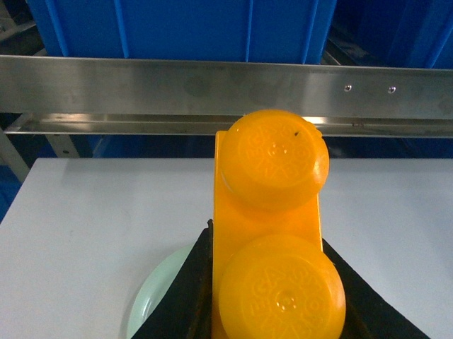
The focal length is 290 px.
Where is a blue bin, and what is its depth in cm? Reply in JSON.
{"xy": [185, 28], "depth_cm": 29.6}
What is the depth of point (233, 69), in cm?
31.8
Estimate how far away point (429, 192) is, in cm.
45.2
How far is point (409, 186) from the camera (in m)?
0.456
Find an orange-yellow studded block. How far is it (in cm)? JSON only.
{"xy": [272, 205], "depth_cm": 6.8}
